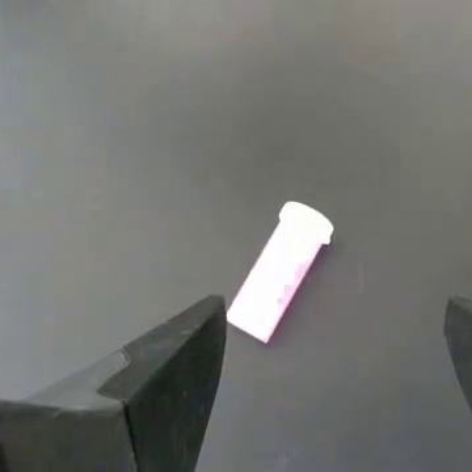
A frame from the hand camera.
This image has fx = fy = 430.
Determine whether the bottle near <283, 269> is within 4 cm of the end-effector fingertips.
No
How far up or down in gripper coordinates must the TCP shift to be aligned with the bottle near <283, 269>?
Down by 2.3 cm
